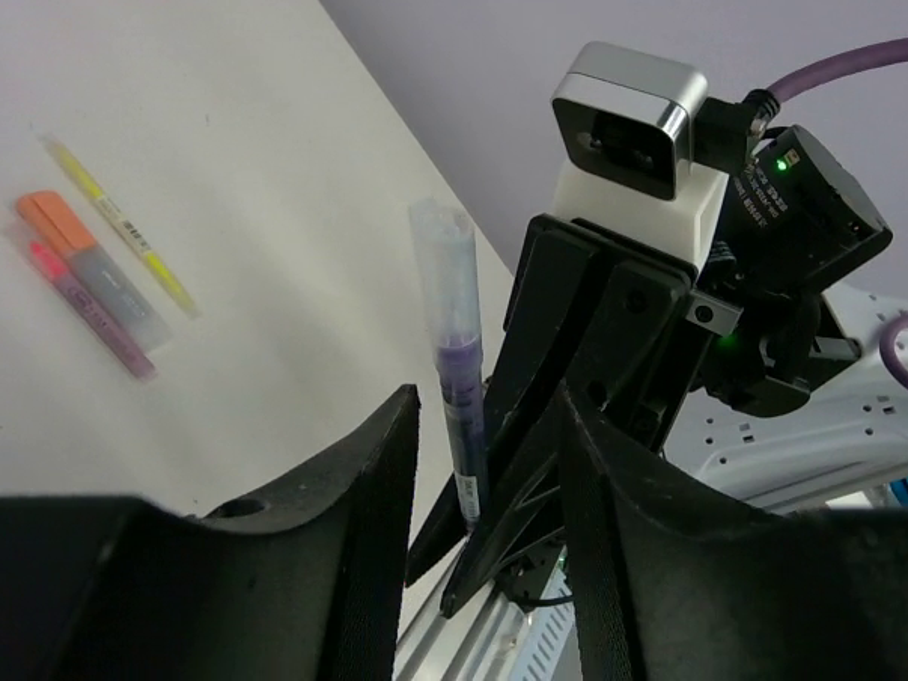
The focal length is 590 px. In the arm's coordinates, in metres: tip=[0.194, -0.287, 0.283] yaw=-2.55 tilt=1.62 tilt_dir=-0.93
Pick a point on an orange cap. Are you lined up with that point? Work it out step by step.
Orange cap: pixel (45, 210)
Where the gripper would land if it went straight down: (483, 395)
Gap right in the picture: about -0.131 m
Gap up in the picture: about 0.203 m
Picture right, in the arm's axes = (cos(yaw), sin(yaw)) = (cos(-2.55), sin(-2.55)) = (-0.830, -0.558)
Picture up, in the arm's axes = (-sin(yaw), cos(yaw)) = (0.558, -0.830)
Move = gap right * picture right + gap up * picture up = -0.131 * (-0.830, -0.558) + 0.203 * (0.558, -0.830) = (0.222, -0.095) m
Goal = tip + move = (0.194, -0.287) + (0.222, -0.095) = (0.416, -0.382) m
Distance to move = sqrt(0.222^2 + (-0.095)^2) = 0.241 m
Lined up (within 0.02 m)? 0.241 >= 0.02, so no
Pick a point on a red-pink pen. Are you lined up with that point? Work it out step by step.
Red-pink pen: pixel (48, 262)
Where the gripper would land if it went straight down: (483, 395)
Gap right in the picture: about -0.114 m
Gap up in the picture: about 0.177 m
Picture right, in the arm's axes = (cos(yaw), sin(yaw)) = (cos(-2.55), sin(-2.55)) = (-0.830, -0.558)
Picture up, in the arm's axes = (-sin(yaw), cos(yaw)) = (0.558, -0.830)
Move = gap right * picture right + gap up * picture up = -0.114 * (-0.830, -0.558) + 0.177 * (0.558, -0.830) = (0.193, -0.083) m
Goal = tip + move = (0.194, -0.287) + (0.193, -0.083) = (0.387, -0.370) m
Distance to move = sqrt(0.193^2 + (-0.083)^2) = 0.210 m
Lined up (within 0.02 m)? 0.210 >= 0.02, so no
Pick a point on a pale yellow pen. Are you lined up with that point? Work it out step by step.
Pale yellow pen: pixel (62, 154)
Where the gripper would land if it went straight down: (483, 395)
Gap right in the picture: about -0.146 m
Gap up in the picture: about 0.261 m
Picture right, in the arm's axes = (cos(yaw), sin(yaw)) = (cos(-2.55), sin(-2.55)) = (-0.830, -0.558)
Picture up, in the arm's axes = (-sin(yaw), cos(yaw)) = (0.558, -0.830)
Move = gap right * picture right + gap up * picture up = -0.146 * (-0.830, -0.558) + 0.261 * (0.558, -0.830) = (0.267, -0.135) m
Goal = tip + move = (0.194, -0.287) + (0.267, -0.135) = (0.461, -0.422) m
Distance to move = sqrt(0.267^2 + (-0.135)^2) = 0.299 m
Lined up (within 0.02 m)? 0.299 >= 0.02, so no
